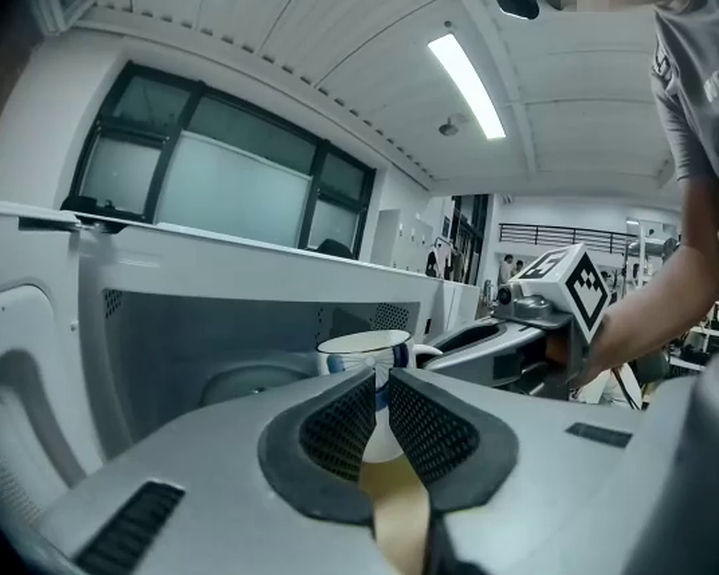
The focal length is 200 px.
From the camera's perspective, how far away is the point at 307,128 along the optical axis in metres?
2.15

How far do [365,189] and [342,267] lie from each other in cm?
325.9

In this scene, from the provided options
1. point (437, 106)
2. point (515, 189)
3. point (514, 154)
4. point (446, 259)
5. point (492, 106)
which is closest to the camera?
point (492, 106)

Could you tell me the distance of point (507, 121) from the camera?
146.1cm

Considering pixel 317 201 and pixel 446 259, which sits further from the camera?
pixel 446 259

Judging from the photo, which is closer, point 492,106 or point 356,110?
point 492,106

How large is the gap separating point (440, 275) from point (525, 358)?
380.7cm

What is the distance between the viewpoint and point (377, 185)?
9.524ft

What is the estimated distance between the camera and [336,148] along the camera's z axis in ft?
8.29

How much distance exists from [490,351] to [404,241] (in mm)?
2708

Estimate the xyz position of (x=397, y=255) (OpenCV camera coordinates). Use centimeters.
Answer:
(50.8, -43.0, 266.7)

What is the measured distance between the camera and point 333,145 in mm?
2477

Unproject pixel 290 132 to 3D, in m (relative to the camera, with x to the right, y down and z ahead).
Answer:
(-0.931, -1.948, 2.150)

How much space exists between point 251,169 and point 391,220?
184.9 centimetres

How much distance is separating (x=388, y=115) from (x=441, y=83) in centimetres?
83.8

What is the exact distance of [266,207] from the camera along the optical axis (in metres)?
2.25

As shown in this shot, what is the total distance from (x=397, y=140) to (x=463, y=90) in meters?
1.61

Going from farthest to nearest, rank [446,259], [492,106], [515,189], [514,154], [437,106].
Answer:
[446,259], [515,189], [514,154], [437,106], [492,106]

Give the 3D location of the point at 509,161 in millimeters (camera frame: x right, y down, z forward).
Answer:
(2121, -1806, 2150)

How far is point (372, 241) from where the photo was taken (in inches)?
114.85

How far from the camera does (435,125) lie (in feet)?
6.46

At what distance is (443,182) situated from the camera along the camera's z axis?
131.12 inches
